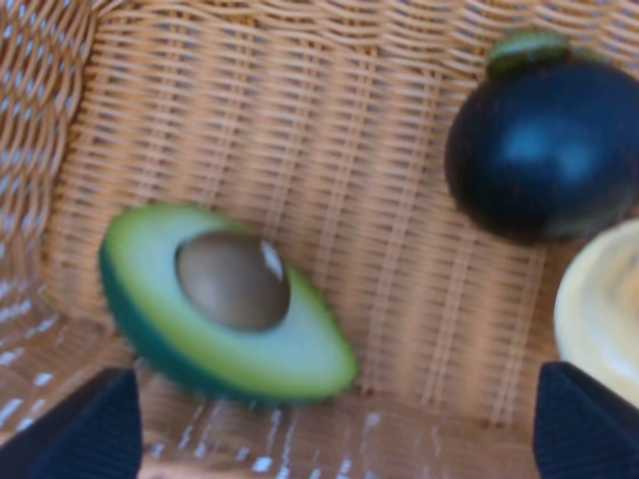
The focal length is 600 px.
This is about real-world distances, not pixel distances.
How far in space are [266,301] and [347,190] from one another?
6.9 centimetres

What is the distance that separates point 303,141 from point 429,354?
101 millimetres

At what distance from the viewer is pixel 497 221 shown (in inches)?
7.84

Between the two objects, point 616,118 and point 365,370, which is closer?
point 616,118

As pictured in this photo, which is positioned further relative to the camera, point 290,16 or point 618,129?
point 290,16

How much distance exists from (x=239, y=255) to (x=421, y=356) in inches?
3.61

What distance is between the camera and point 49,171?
0.789 feet

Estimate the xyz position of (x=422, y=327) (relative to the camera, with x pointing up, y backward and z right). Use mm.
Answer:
(-34, -243, 42)

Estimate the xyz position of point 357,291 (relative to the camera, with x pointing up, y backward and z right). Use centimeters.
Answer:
(-1.9, -24.3, 1.6)

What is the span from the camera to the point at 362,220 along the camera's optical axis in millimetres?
245

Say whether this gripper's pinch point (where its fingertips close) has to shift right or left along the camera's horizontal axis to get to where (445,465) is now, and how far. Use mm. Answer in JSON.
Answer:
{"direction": "right", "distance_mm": 39}

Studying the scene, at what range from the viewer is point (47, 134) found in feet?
0.778

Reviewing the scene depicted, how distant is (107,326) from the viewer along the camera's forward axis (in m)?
0.246

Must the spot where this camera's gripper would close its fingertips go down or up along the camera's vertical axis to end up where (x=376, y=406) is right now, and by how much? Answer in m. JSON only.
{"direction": "down", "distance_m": 0.032}

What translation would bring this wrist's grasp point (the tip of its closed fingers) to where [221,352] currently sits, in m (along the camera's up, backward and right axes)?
(-0.003, -0.067, -0.035)

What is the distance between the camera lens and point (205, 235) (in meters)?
0.199

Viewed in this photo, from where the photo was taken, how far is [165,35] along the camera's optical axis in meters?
0.244

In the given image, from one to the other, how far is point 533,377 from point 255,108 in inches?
6.16

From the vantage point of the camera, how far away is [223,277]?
0.192 meters

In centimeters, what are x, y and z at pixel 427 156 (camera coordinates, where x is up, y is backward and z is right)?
(3.6, -24.5, 4.4)

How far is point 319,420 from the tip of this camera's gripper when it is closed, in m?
0.103

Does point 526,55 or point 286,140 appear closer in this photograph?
point 526,55

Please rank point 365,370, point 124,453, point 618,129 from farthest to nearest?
point 365,370
point 618,129
point 124,453

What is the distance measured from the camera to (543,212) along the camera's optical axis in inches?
7.43

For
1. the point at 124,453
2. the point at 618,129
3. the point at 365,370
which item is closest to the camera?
the point at 124,453

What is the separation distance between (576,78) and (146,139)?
6.32 inches
